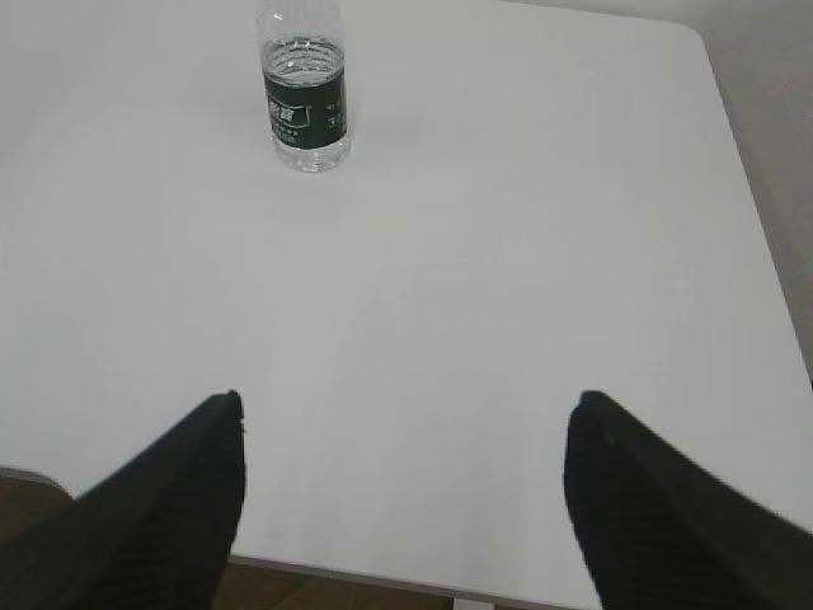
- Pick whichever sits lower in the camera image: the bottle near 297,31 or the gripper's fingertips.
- The gripper's fingertips
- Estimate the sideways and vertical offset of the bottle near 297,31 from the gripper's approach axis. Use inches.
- Left: 2.4 inches, up: 2.1 inches
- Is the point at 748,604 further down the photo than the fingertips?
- Yes
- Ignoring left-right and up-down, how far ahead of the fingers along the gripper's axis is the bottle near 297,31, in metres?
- 0.343 metres
